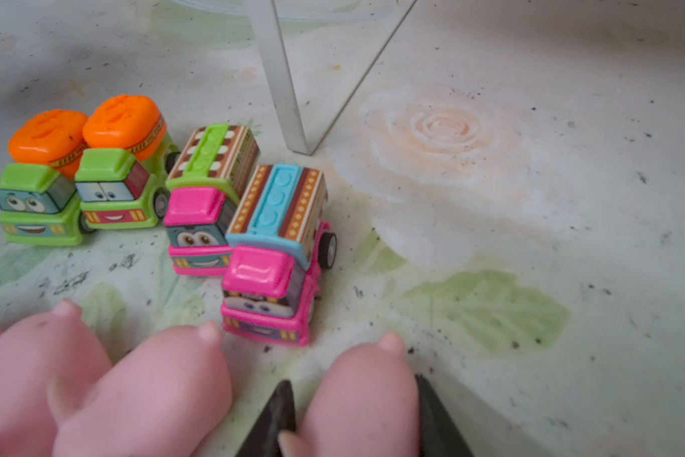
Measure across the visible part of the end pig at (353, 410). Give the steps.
True span ~ 2.6 cm
Edges: (307, 410), (419, 410)
Span in pixels = 419 - 307 = 112 px
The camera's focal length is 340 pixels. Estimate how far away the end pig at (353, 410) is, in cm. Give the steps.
Depth = focal length * true span / span in pixels = 340 * 2.6 / 112 = 7.9 cm
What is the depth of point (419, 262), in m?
0.128
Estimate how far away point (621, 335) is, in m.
0.108
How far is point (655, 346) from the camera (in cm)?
10.5
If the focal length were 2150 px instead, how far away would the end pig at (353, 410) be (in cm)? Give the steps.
Depth = focal length * true span / span in pixels = 2150 * 2.6 / 112 = 49.9 cm
